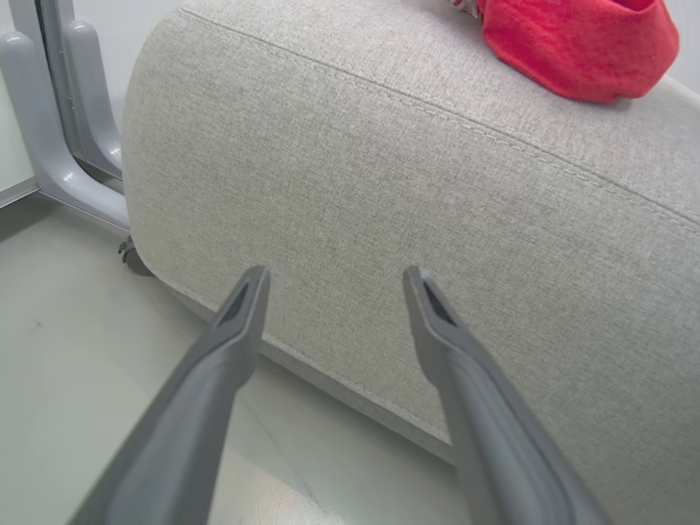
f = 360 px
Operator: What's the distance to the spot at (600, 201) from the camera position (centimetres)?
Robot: around 16.9 centimetres
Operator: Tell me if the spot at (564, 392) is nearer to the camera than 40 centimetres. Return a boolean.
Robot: true
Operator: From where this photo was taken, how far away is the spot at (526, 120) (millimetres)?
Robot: around 179 millimetres
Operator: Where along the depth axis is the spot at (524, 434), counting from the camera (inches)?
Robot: around 2.1 inches
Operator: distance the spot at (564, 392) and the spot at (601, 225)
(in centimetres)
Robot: around 10.0 centimetres
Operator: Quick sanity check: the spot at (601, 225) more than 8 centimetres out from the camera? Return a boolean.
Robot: true
